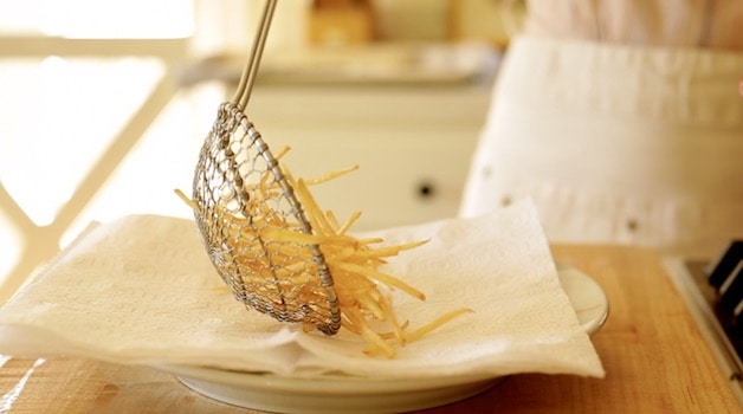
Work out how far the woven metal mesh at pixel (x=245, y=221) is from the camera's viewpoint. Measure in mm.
Depth: 905 mm.
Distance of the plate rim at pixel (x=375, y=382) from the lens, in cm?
Close to 85.7 cm.
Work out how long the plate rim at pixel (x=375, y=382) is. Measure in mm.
Around 251 mm, longest side.
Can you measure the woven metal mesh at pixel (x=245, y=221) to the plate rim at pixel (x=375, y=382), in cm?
About 12.5 cm.
